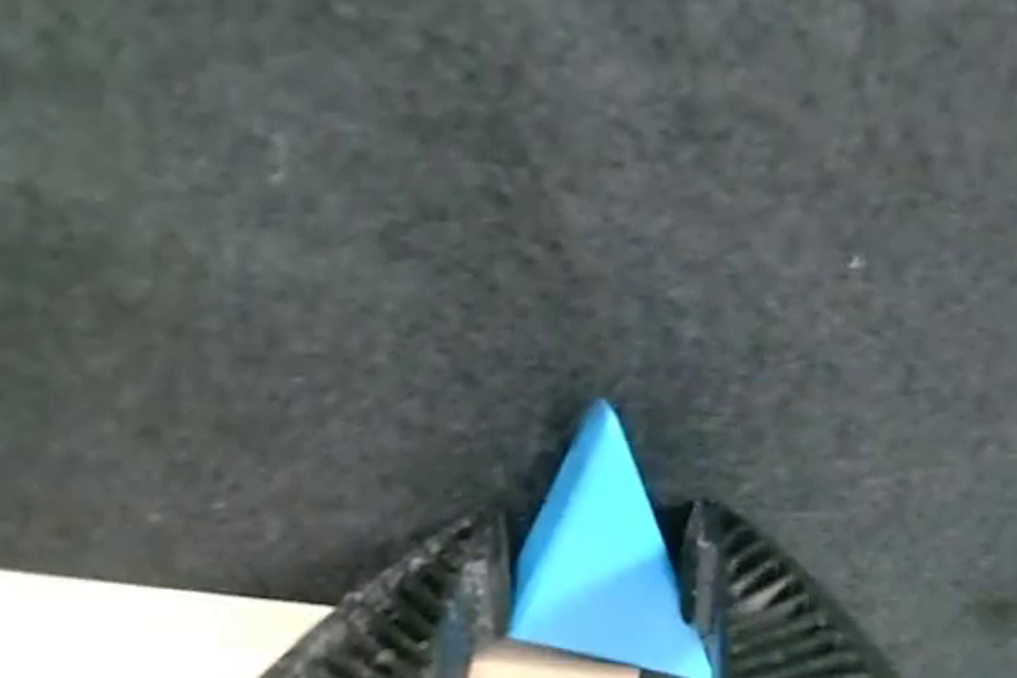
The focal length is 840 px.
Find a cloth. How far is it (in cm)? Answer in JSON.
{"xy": [816, 219], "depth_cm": 11.6}
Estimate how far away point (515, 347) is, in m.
0.114
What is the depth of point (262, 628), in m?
0.123
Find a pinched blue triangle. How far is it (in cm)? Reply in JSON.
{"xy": [602, 554], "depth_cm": 12.2}
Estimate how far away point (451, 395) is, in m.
0.115
